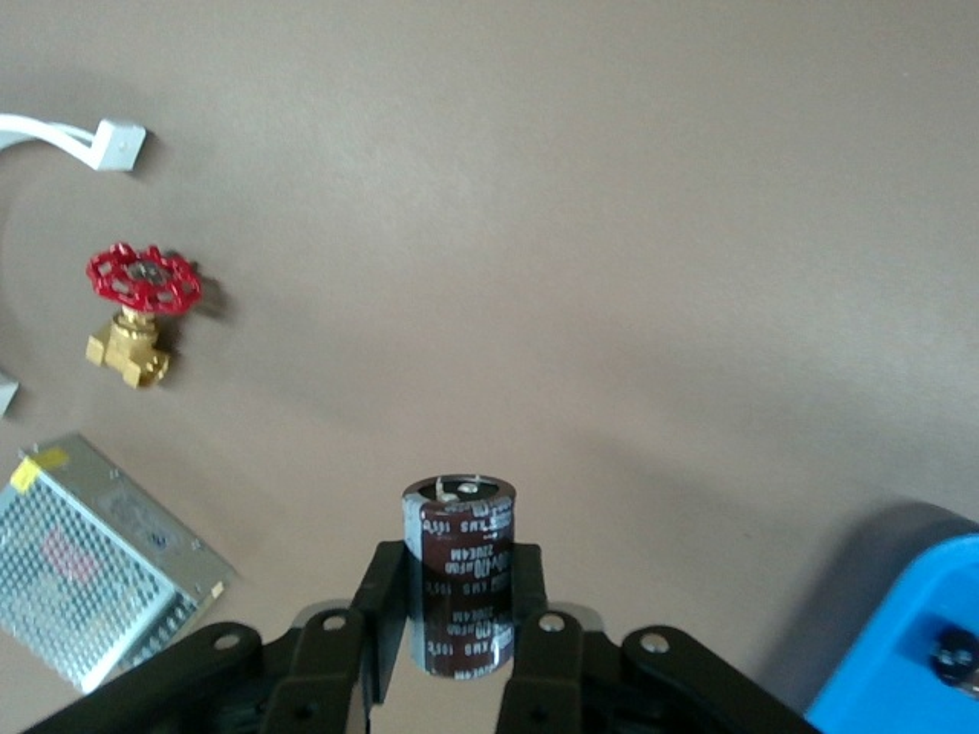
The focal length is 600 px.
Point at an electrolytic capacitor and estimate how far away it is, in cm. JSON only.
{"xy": [459, 569], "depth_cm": 14.5}
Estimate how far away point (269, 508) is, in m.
0.352
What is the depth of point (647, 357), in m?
0.310
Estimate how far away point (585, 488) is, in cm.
32.7
